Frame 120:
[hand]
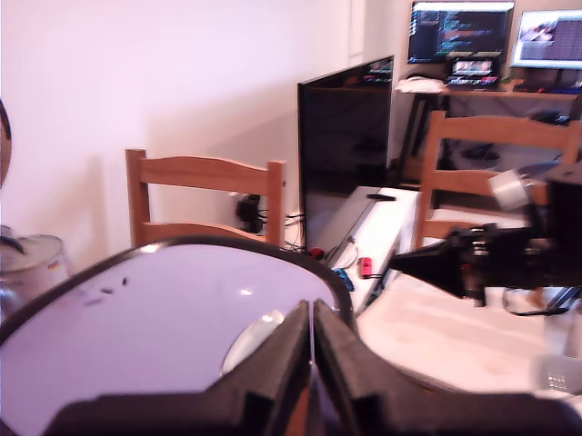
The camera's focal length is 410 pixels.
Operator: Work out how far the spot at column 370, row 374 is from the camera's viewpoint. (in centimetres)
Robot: 8.5 cm
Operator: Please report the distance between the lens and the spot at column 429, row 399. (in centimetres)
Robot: 5.6 cm
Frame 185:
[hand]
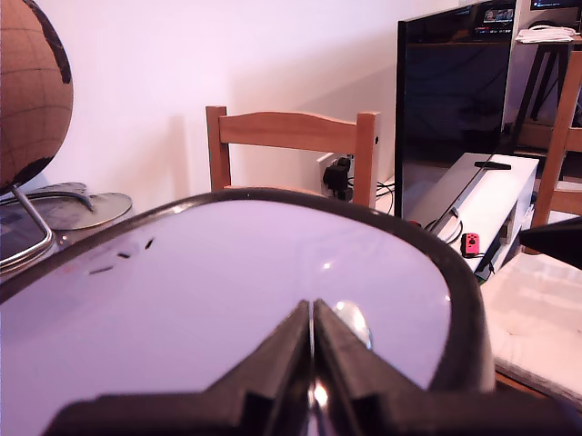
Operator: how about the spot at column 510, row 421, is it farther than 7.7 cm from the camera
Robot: No
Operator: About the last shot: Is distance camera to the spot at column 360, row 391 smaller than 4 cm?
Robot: No
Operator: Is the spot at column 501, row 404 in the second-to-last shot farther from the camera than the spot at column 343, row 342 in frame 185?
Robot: No
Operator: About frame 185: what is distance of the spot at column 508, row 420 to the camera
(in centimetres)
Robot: 5.2 cm
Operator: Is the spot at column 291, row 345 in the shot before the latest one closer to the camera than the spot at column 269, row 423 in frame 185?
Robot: No
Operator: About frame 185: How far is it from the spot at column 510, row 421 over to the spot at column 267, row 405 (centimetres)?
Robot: 3.7 cm
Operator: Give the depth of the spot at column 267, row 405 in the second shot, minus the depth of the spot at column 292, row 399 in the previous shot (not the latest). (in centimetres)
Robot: -2.2 cm
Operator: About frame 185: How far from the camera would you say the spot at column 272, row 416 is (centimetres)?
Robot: 7.3 cm
